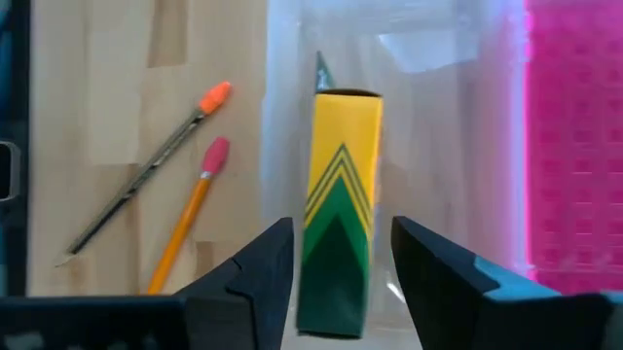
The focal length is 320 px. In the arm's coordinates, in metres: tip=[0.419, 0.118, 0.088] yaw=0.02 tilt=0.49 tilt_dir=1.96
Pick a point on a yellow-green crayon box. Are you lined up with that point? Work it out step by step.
Yellow-green crayon box: at (338, 238)
Going straight down, the gripper lands at: (348, 229)
Offset right in the image ≈ -0.003 m
Offset up in the image ≈ -0.003 m
Image right, in the arm's axes = (cos(yaw), sin(yaw)) = (cos(0.02), sin(0.02)) = (1.000, 0.020)
Image up, in the arm's axes = (-sin(yaw), cos(yaw)) = (-0.020, 1.000)
Move = offset right * image right + offset up * image up = -0.003 * (1.000, 0.020) + (-0.003) * (-0.020, 1.000) = (-0.003, -0.003) m
Goal = tip + move = (0.419, 0.118) + (-0.003, -0.003) = (0.416, 0.115) m
Length of the move = sqrt((-0.003)^2 + (-0.003)^2) = 0.004 m
Lined up (within 0.02 m)? 0.004 < 0.02, so yes
